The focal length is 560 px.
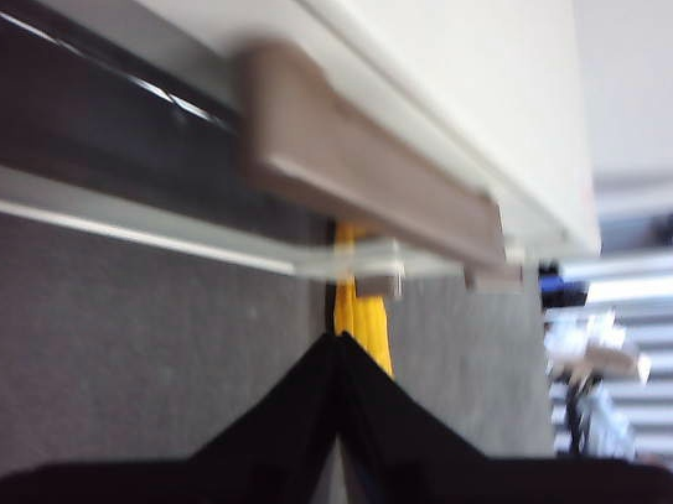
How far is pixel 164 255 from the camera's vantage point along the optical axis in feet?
1.049

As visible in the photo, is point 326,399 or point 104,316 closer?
point 326,399

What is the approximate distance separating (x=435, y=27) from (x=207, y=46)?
0.219 ft

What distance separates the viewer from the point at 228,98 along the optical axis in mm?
127

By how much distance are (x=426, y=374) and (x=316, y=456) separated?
1.683 ft

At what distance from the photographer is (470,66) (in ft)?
0.549

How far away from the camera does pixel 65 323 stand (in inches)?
10.44

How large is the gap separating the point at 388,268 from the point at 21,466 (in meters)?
0.210

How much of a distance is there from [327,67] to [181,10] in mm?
30

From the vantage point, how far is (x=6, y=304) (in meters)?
0.244

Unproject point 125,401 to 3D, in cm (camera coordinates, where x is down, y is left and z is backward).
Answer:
(7.6, 10.6, -28.7)

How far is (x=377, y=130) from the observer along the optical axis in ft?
0.427

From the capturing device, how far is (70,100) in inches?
7.15

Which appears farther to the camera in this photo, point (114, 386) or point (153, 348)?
point (153, 348)

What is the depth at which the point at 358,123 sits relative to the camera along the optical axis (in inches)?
4.83

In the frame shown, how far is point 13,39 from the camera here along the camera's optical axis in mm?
143

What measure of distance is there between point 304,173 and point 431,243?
0.215 ft

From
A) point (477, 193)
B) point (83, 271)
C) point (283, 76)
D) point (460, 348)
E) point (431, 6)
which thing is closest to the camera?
point (283, 76)

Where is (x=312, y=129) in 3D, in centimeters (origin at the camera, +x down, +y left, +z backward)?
(-2.3, 0.4, -10.6)

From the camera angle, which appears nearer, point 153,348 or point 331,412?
point 331,412

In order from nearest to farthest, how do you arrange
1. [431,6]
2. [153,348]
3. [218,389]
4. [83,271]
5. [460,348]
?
1. [431,6]
2. [83,271]
3. [153,348]
4. [218,389]
5. [460,348]

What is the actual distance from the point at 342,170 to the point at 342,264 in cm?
22.9

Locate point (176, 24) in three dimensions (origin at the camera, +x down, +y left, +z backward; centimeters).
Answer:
(-4.2, 2.9, -10.2)
